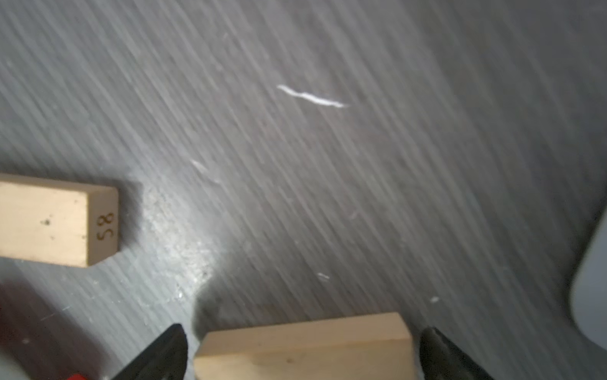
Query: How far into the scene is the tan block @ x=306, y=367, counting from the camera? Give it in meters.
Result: 0.087 meters
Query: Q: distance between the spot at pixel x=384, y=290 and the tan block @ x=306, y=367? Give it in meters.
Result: 0.038 meters
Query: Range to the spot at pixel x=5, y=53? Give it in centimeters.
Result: 9.9 centimeters
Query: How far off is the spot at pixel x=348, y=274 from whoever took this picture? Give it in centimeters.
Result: 9.8 centimeters
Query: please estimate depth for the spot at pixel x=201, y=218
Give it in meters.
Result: 0.100 meters
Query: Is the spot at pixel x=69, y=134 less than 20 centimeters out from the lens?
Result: yes
